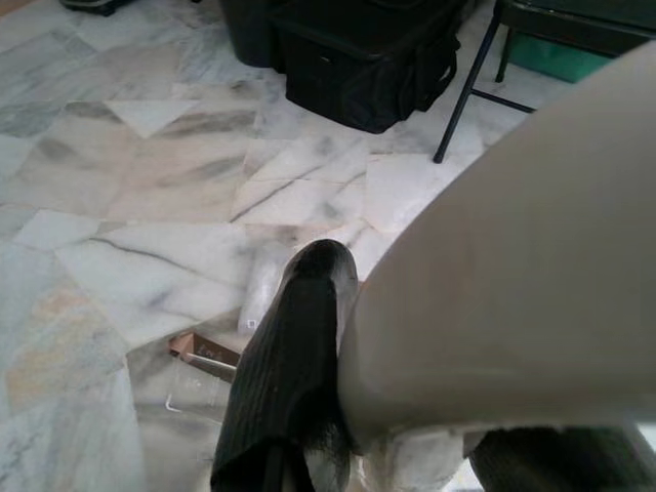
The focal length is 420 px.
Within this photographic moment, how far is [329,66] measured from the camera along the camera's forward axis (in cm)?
96.6

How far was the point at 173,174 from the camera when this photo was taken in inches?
39.92

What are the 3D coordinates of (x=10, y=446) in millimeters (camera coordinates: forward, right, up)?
(695, -540, -358)

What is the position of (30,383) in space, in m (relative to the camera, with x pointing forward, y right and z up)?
(0.749, -0.548, -0.272)

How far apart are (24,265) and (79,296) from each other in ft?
0.543

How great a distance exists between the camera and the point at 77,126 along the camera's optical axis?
1132 mm

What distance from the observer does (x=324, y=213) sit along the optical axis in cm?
92.8

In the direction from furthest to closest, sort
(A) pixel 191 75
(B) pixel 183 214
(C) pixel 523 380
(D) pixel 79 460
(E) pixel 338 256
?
(A) pixel 191 75, (B) pixel 183 214, (D) pixel 79 460, (E) pixel 338 256, (C) pixel 523 380

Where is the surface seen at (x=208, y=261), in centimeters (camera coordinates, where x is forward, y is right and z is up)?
(87.1, -25.5, -5.3)

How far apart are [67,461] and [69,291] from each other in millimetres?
328

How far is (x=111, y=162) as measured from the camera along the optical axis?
1048 millimetres

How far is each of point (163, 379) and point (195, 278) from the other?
8.17 inches

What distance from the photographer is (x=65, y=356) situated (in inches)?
30.46

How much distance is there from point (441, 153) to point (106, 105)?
952 mm

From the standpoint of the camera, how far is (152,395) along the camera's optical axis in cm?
72.8

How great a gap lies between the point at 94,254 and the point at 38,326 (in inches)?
6.89

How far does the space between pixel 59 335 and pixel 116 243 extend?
0.713 feet

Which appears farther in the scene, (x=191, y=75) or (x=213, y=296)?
(x=191, y=75)

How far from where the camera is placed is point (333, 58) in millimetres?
943

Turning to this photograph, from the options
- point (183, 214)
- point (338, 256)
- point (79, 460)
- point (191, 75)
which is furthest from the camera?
point (191, 75)

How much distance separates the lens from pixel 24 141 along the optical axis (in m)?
1.105

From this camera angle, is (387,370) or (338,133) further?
(338,133)

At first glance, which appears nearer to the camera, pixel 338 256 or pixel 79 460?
pixel 338 256
